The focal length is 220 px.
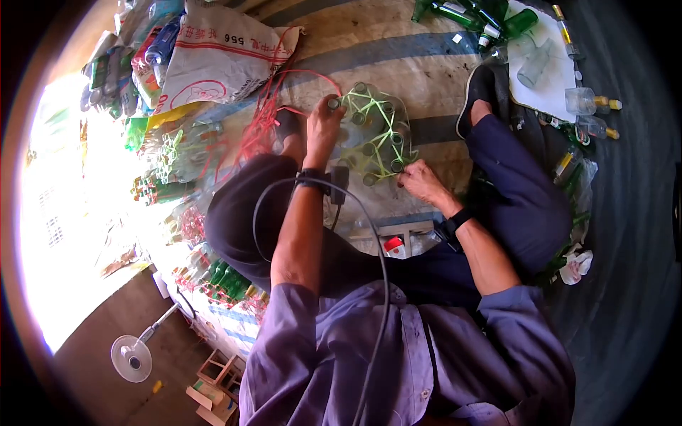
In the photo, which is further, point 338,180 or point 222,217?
point 338,180

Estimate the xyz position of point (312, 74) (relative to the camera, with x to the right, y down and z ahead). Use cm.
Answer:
(-14.8, -47.2, 62.7)

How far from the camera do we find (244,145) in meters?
0.722

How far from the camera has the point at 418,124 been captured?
2.094 ft

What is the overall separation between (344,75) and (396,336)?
0.712 m

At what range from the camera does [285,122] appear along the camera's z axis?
67.4 cm

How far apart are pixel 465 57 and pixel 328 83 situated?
469 millimetres

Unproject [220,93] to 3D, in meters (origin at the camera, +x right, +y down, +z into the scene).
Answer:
(-0.431, -0.382, 0.523)

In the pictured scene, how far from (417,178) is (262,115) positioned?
61.2 cm

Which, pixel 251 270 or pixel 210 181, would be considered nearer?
pixel 251 270

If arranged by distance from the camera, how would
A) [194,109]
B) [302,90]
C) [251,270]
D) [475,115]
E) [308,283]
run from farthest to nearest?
1. [194,109]
2. [302,90]
3. [475,115]
4. [251,270]
5. [308,283]

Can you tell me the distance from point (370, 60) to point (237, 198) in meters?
0.567

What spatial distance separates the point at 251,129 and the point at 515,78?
94.1cm

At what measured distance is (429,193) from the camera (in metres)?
0.381

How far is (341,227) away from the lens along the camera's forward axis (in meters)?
0.797

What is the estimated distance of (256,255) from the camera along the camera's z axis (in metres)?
0.335

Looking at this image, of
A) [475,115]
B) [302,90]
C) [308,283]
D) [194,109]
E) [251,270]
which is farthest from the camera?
[194,109]

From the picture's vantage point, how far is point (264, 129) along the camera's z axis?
27.39 inches

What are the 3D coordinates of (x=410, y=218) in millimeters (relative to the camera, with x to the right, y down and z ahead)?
(191, 19, 751)

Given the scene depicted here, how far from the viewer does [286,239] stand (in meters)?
0.331

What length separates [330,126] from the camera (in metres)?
0.401

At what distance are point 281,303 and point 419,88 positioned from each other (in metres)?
0.665
